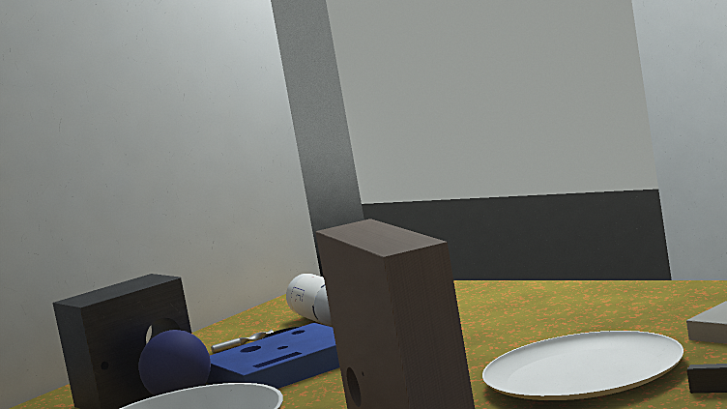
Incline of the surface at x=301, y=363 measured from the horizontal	89 degrees
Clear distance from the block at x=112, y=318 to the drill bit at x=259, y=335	2.4 inches
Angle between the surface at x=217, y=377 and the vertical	0 degrees
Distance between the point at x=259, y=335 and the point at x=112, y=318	8.6 inches
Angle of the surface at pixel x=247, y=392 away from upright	25 degrees
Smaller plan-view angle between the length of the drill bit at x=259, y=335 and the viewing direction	66 degrees
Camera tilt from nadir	82 degrees
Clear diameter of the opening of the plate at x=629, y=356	6.5 inches
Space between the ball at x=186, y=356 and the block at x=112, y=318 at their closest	0.2 inches
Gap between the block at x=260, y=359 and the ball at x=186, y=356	0.3 inches
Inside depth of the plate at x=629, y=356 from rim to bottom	0.4 inches
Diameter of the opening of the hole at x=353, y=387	1.3 inches
